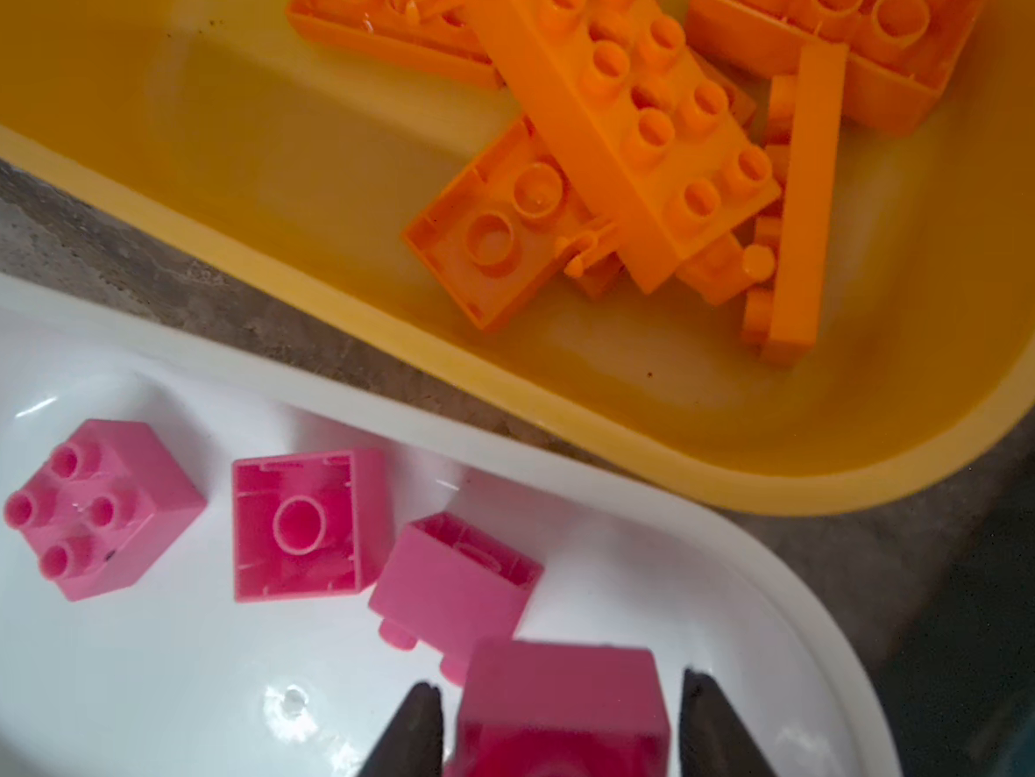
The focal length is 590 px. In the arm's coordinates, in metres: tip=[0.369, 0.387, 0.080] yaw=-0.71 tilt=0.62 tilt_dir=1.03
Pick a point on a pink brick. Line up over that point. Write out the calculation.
Pink brick: pixel (562, 763)
Spot straight below the gripper: (543, 714)
Gap right in the image ≈ 0.006 m
Gap up in the image ≈ 0.001 m
Image right, in the arm's axes = (cos(yaw), sin(yaw)) = (cos(-0.71), sin(-0.71)) = (0.758, -0.652)
Image up, in the arm's axes = (-sin(yaw), cos(yaw)) = (0.652, 0.758)
Move = gap right * image right + gap up * image up = 0.006 * (0.758, -0.652) + 0.001 * (0.652, 0.758) = (0.005, -0.003) m
Goal = tip + move = (0.369, 0.387) + (0.005, -0.003) = (0.374, 0.384) m
Distance to move = sqrt(0.005^2 + (-0.003)^2) = 0.006 m
Already lined up (within 0.02 m)? 0.006 < 0.02, so yes
